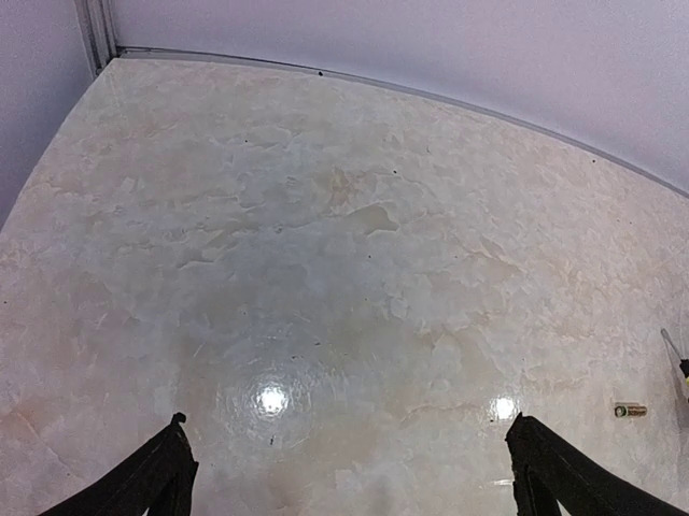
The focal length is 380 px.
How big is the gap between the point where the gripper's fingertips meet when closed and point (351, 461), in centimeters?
15.2

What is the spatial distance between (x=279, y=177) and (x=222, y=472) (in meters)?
0.23

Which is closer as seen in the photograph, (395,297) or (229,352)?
(229,352)

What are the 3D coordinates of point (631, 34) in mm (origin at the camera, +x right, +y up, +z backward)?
(353, 277, -318)

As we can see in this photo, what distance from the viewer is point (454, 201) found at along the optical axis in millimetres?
346

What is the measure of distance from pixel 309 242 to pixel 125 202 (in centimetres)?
15.9

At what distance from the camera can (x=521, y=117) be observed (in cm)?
46.9

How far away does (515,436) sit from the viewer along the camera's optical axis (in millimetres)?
91

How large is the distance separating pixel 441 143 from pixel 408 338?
22.0cm

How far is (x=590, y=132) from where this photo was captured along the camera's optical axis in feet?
1.54

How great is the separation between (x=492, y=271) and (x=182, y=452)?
0.948ft

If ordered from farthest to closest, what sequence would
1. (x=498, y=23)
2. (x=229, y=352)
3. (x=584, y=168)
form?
(x=584, y=168) → (x=498, y=23) → (x=229, y=352)

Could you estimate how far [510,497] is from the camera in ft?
0.74

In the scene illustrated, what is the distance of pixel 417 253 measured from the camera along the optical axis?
0.31m

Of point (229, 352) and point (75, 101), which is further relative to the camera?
point (75, 101)

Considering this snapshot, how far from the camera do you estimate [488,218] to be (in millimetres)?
345

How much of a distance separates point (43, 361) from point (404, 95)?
1.438ft

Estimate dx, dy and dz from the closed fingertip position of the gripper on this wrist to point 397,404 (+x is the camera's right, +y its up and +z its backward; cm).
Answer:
(3.5, -5.0, -15.2)

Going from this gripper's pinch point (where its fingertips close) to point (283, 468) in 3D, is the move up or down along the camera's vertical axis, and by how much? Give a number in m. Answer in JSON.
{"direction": "down", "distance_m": 0.081}

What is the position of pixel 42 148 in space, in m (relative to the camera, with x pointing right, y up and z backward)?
(-0.338, 0.123, -0.317)

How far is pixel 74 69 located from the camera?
338mm

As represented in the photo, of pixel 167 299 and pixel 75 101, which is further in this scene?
pixel 75 101

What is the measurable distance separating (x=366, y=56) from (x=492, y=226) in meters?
0.25

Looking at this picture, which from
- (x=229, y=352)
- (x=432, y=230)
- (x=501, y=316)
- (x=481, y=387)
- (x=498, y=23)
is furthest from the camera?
(x=498, y=23)

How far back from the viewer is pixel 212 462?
0.672 feet

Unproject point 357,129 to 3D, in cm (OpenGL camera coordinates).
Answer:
(1.2, 13.0, -36.7)

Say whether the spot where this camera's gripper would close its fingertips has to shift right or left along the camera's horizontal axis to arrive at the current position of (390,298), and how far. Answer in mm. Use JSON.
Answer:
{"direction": "right", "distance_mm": 32}
